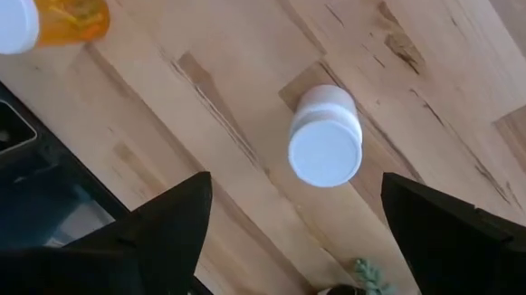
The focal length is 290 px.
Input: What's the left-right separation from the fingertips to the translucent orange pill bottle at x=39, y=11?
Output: About 14 cm to the left.
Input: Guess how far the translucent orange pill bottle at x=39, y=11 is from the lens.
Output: The depth is 16 cm.
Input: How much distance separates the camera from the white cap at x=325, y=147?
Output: Estimated at 14 cm.
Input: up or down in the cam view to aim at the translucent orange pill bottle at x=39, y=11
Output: Up, as the camera sees it.
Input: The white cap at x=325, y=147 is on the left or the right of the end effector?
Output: Right, I think.
